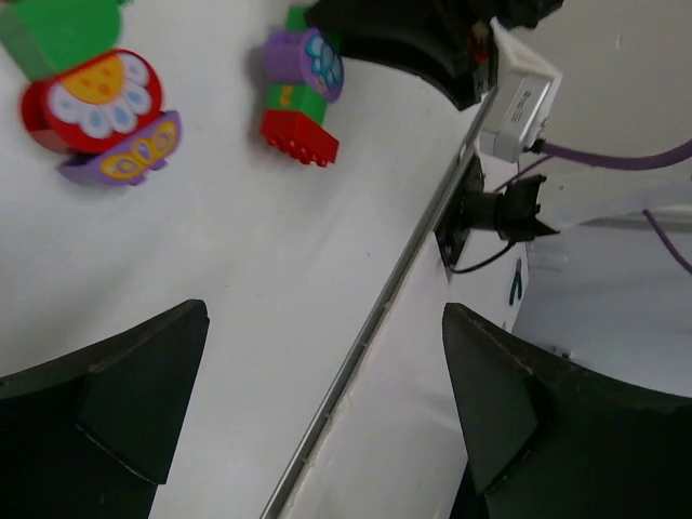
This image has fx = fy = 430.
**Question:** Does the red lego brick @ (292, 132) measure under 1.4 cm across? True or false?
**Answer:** false

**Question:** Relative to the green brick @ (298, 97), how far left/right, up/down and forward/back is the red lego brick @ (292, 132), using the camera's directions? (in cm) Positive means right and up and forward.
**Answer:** -0.5, -2.4, 0.0

